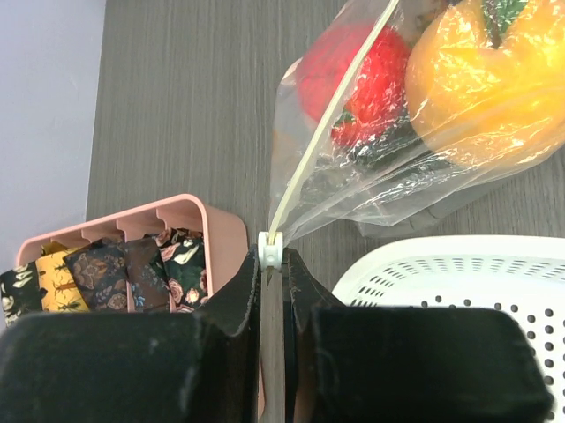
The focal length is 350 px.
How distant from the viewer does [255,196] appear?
15.11 inches

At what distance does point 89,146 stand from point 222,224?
0.33 m

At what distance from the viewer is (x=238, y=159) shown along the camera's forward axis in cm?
40.0

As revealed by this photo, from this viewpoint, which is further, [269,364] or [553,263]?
[269,364]

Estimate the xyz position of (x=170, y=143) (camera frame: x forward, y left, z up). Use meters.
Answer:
(0.453, 0.147, 0.092)

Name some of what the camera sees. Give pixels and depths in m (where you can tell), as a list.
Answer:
- thin clear zipper strip (318, 136)
- pink tray (225, 238): 0.330 m
- snack wrappers (106, 273): 0.361 m

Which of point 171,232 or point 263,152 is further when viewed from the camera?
point 263,152

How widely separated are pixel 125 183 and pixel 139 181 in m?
0.03

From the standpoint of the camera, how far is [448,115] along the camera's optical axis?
0.460 feet

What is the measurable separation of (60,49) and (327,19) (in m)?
0.39

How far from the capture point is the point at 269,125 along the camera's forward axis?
38.8 centimetres

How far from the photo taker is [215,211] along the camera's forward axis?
33.6cm

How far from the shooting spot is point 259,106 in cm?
39.7

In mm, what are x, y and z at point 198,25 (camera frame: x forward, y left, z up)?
(458, 114, 251)

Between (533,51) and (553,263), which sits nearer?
(533,51)

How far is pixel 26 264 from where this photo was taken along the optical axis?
15.66 inches

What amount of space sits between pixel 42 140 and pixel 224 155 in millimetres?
268

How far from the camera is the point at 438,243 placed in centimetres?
21.4
